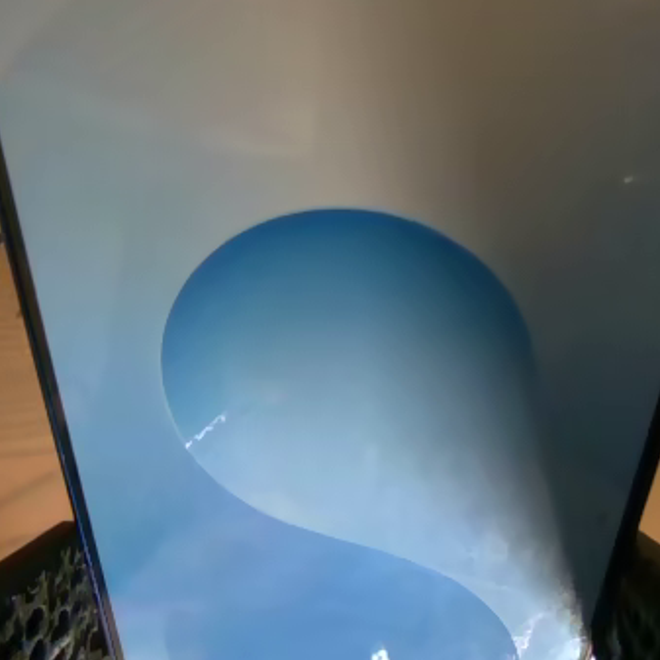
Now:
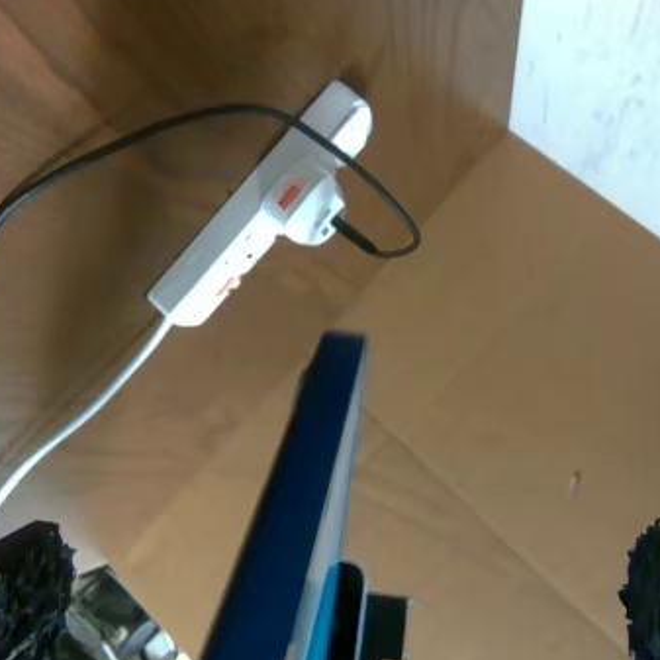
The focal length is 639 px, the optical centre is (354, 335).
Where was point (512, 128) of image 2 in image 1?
hidden
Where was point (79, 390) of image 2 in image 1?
hidden
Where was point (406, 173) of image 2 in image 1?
hidden
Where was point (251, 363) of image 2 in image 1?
hidden
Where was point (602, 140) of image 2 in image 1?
out of view
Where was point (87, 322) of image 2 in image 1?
hidden
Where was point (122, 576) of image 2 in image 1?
hidden
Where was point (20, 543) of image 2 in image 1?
on the gripper
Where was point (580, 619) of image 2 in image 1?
out of view
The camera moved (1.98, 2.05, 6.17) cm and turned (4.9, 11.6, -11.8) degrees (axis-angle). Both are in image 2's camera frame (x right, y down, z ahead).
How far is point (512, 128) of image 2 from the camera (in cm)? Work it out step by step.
In image 1: hidden, so can't triangulate
Estimated depth ≈ 86.1 cm
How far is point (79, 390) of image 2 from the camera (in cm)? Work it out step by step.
In image 1: hidden, so can't triangulate
Estimated depth ≈ 47.6 cm
